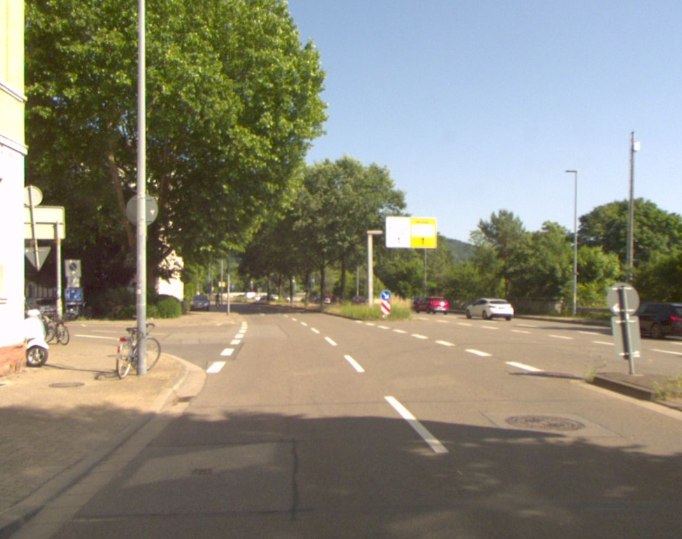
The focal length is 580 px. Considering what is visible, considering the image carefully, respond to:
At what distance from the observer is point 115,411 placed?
8.00m

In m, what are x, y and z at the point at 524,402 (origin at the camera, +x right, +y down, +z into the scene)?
(2.66, 1.98, 8.67)

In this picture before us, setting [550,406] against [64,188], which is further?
[64,188]

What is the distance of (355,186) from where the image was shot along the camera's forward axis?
45.2 m

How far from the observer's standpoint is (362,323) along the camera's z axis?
2971 cm

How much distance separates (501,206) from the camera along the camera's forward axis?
56.1 m

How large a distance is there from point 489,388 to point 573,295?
35.1 metres

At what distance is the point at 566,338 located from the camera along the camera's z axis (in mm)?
21232

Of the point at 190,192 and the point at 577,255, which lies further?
the point at 577,255

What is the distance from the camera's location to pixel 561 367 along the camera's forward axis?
12.5 m

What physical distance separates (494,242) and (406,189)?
1453 centimetres

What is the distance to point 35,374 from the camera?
35.9 feet

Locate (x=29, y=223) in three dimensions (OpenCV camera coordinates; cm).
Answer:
(-970, -141, 1736)

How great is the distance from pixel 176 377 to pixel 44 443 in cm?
475

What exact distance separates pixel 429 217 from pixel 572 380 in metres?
35.2

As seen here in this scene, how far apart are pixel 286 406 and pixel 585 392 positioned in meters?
4.86

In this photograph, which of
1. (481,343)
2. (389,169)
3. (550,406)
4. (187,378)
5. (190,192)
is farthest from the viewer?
(389,169)

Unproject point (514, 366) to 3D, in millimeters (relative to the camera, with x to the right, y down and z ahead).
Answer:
(3675, 2106, 12730)

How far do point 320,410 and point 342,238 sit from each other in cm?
3747

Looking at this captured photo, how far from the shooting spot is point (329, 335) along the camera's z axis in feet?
71.9

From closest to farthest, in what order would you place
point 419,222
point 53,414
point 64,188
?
point 53,414, point 64,188, point 419,222

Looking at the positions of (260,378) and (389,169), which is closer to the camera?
(260,378)

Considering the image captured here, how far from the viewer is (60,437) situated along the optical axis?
6.59 metres
